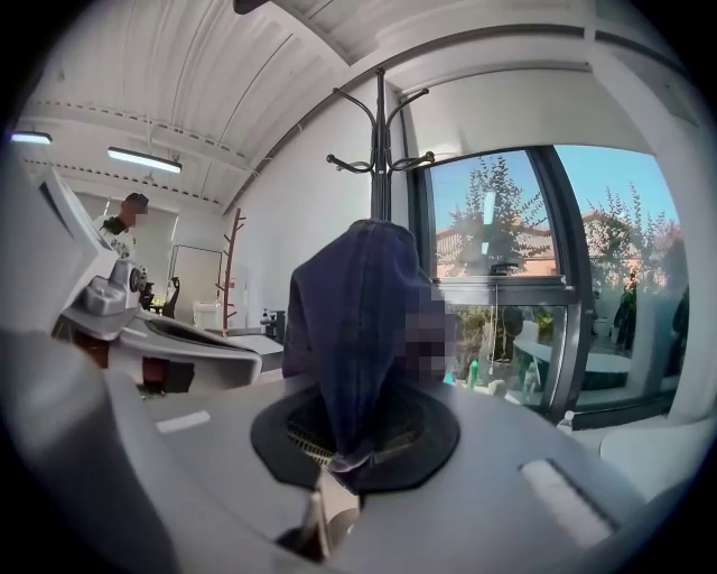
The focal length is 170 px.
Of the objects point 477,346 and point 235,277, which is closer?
point 477,346

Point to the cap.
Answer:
(359, 326)

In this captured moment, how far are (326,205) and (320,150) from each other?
584 millimetres

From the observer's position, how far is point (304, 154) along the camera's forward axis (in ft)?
3.950

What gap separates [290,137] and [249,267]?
1.580 m

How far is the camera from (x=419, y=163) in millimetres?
323

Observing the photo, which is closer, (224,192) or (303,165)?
(303,165)

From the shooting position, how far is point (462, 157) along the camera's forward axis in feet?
2.276

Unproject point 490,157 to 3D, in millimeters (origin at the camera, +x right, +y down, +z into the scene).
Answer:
(677, -663, 631)

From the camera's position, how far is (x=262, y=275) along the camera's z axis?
131.4cm

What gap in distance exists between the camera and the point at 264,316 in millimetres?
1029

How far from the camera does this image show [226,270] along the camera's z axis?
3.740 feet

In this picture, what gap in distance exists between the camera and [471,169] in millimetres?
695

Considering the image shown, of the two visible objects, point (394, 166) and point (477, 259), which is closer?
point (394, 166)

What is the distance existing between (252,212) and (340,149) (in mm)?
1499

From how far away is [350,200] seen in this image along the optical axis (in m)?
0.779

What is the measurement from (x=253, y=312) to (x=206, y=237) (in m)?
3.040

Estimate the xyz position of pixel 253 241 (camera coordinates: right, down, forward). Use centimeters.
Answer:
(-113.0, -44.5, 158.1)
